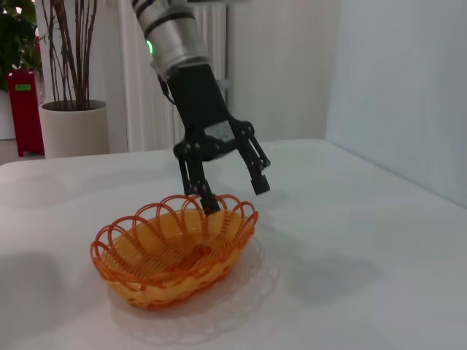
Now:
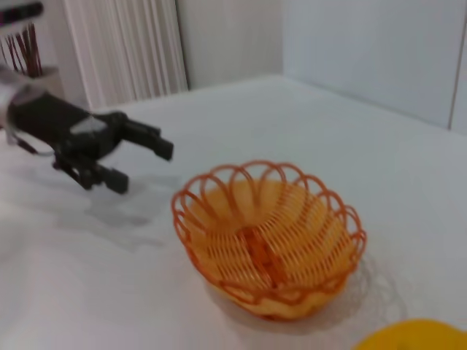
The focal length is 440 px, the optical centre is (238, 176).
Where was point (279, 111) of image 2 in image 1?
[318, 176]
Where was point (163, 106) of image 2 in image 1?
hidden
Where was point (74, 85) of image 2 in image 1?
[118, 122]
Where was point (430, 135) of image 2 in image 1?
out of view
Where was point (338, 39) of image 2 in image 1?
[385, 114]
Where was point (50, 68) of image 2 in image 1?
[98, 103]
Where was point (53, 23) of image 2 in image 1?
[108, 63]
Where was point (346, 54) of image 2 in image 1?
[391, 129]
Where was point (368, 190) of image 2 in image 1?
[409, 272]
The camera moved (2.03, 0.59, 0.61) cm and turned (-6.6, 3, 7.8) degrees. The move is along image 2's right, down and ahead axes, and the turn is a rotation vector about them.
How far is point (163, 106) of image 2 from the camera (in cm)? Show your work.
In image 1: hidden, so can't triangulate
Depth ≈ 77.2 cm
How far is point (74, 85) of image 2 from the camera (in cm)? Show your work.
In image 1: (118, 122)
Lens distortion: small
Corrected for the turn = (118, 122) rotated by (6.6, -3, -7.8) degrees = (80, 88)
Parallax in x = 80 − 74 = 6 px, too small to triangulate
Depth ≈ 201.3 cm
